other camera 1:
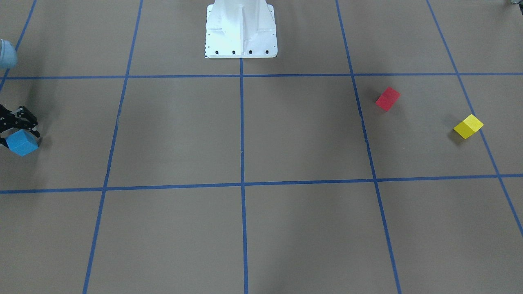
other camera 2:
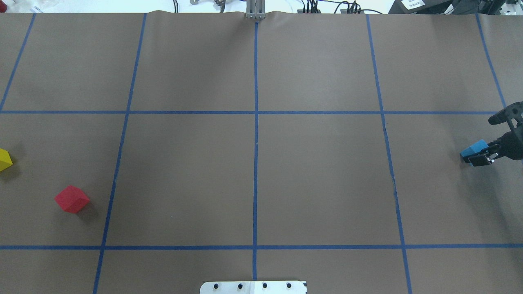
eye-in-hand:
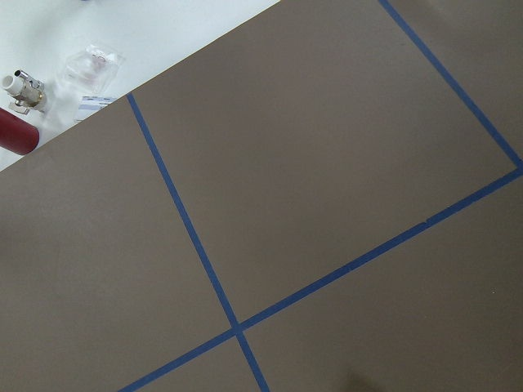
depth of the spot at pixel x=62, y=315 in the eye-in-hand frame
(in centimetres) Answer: 53.6
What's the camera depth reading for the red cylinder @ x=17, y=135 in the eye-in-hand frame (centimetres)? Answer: 68.7
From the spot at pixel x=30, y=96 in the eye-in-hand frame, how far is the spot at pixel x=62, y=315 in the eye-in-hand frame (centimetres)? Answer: 42.7
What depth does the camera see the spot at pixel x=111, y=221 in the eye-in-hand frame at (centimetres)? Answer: 55.6
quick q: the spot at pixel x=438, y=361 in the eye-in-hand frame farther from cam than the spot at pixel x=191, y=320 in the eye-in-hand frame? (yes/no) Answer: no
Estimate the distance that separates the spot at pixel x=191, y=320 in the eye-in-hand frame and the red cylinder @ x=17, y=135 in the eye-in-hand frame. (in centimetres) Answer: 48.7
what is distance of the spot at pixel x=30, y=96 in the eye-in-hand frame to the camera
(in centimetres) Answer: 71.2
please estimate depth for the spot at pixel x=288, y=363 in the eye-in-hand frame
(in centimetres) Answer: 45.8
